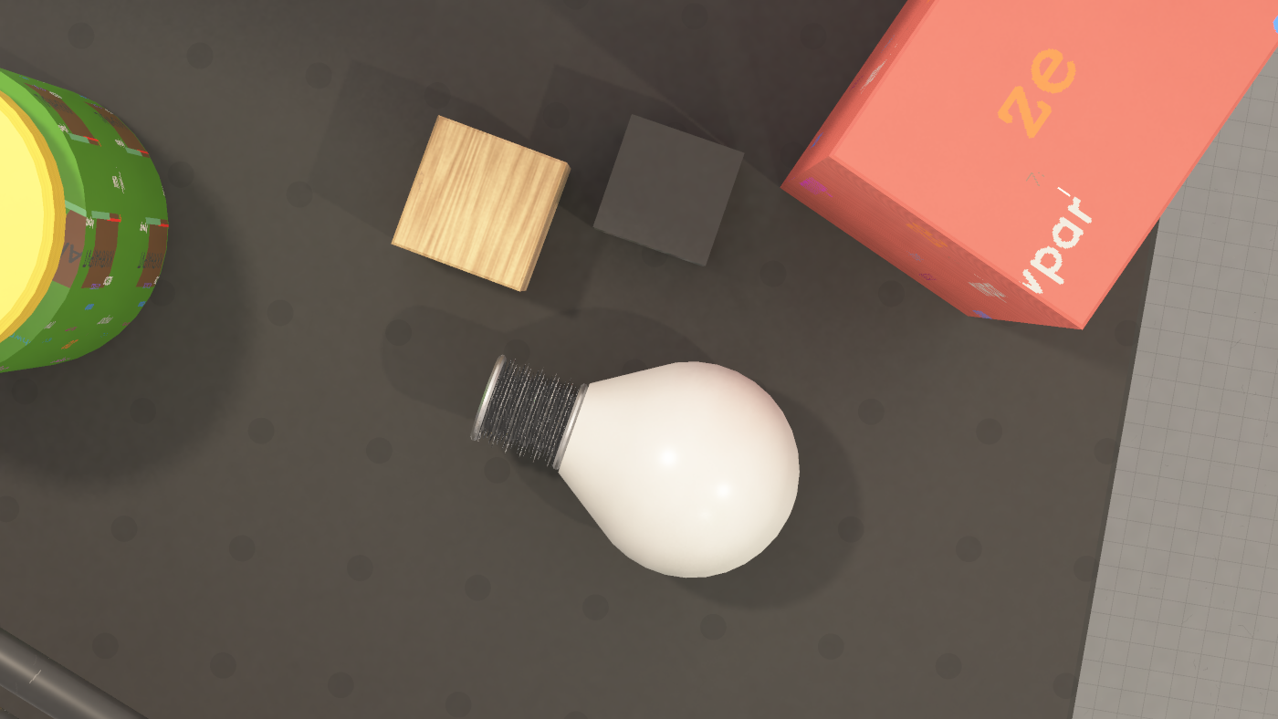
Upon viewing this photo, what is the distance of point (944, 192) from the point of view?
0.495 m

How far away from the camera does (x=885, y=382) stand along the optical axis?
67.3cm

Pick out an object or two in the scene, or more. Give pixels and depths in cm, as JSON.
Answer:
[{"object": "bulb", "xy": [659, 458], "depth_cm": 61.6}]

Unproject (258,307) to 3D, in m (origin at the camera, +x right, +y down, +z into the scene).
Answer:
(-0.109, -0.015, 0.672)

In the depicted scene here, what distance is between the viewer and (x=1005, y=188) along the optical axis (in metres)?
0.495

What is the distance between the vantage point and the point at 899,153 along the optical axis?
0.495 meters

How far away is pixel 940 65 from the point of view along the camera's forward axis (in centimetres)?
49.4

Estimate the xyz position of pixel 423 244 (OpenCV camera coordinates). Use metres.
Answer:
(-0.059, -0.031, 0.634)

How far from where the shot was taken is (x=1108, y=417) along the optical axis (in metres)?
0.673

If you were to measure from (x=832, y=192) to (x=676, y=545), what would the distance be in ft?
0.358

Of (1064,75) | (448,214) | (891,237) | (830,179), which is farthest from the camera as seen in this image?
(448,214)

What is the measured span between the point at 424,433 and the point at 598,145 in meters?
0.097

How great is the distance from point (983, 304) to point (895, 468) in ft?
0.294

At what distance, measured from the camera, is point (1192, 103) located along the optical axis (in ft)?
1.622

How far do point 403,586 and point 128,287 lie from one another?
0.387ft

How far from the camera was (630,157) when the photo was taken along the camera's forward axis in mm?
638

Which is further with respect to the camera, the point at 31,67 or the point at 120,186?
the point at 31,67
